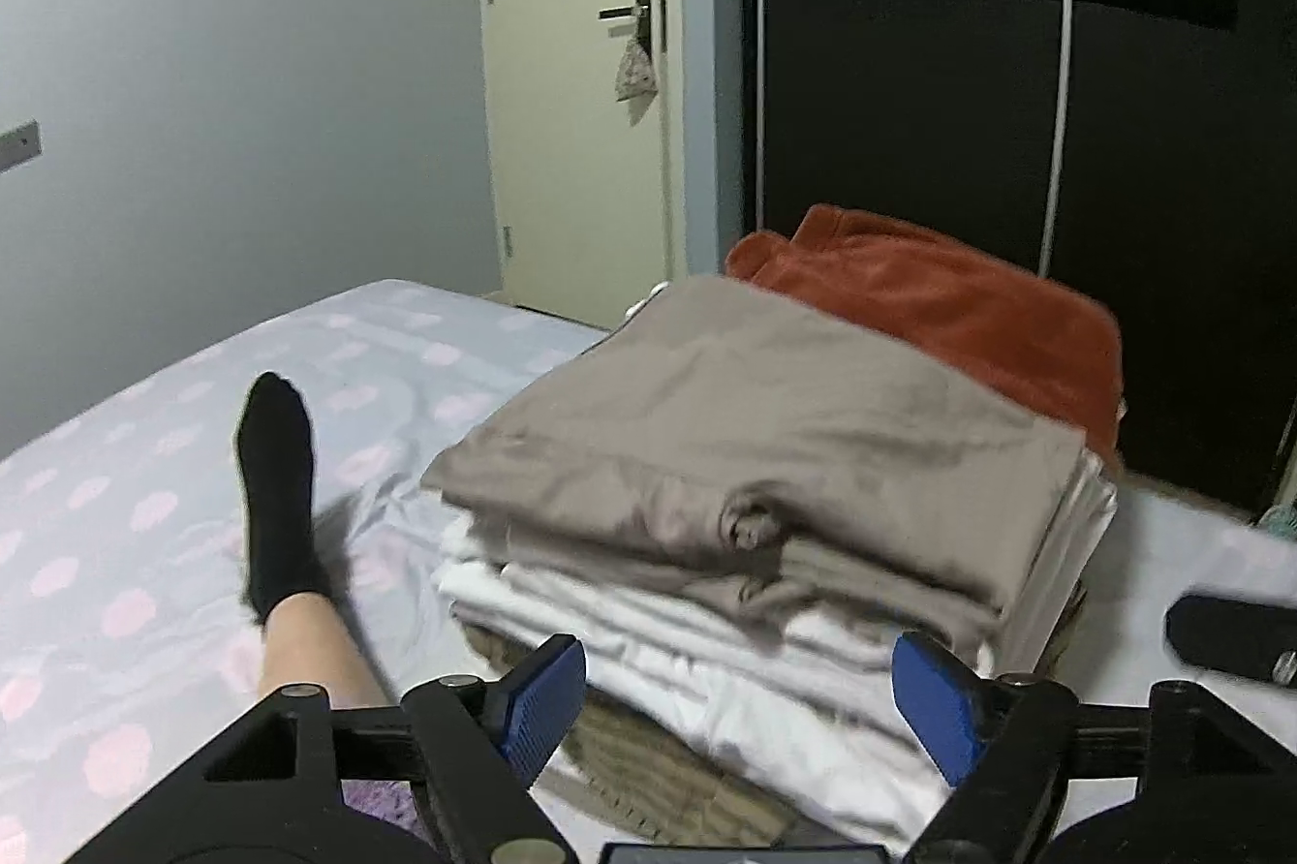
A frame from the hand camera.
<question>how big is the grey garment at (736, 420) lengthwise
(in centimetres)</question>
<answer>Around 28.2cm, longest side.</answer>
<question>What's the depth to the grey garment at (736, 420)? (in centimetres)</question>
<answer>Roughly 35.2cm.</answer>
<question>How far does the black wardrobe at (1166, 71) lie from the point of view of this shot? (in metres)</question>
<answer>Close to 1.041m.</answer>
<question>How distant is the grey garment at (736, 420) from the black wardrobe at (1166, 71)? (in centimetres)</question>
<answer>Approximately 130.7cm.</answer>
